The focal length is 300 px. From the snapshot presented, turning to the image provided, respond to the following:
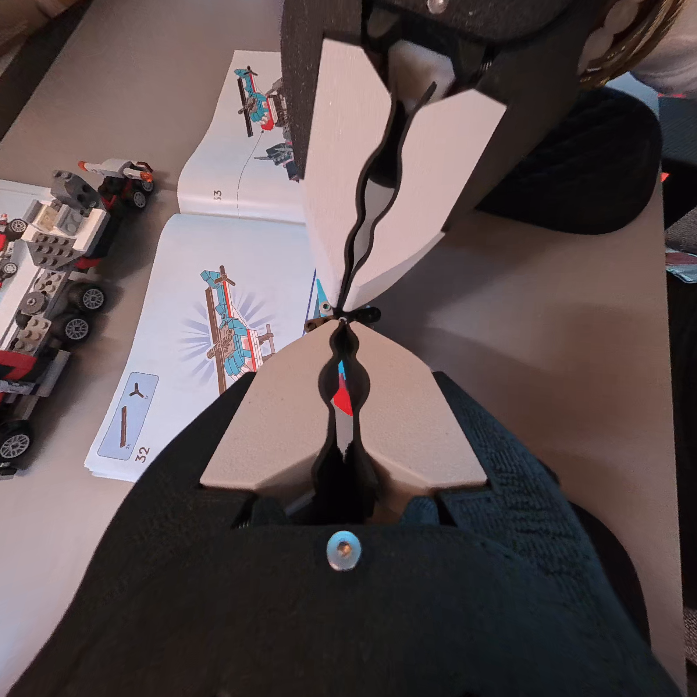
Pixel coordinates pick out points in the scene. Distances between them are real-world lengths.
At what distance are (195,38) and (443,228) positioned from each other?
1.227 ft

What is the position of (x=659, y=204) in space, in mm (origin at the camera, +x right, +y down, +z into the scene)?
(230, -107, 219)

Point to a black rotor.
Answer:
[343,316]

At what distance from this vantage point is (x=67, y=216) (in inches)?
7.54

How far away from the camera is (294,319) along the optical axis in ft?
0.69

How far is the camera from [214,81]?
278 millimetres

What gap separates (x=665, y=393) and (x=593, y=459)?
6.4 cm

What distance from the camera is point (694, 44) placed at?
5.95 inches

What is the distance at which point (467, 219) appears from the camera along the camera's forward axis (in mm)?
225

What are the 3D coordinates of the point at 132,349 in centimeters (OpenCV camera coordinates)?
(-15.4, 0.0, 21.1)

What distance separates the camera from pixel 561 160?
210 millimetres

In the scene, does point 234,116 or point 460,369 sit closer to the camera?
point 460,369

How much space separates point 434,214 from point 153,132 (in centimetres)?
29.6

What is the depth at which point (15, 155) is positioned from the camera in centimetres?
26.6

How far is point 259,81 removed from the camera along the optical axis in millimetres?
274

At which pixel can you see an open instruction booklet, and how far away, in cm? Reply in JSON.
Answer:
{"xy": [223, 337], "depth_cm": 20.9}

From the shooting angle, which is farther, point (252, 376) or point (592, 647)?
point (252, 376)

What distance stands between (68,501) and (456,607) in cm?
24.6

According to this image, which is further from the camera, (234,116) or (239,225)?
(234,116)
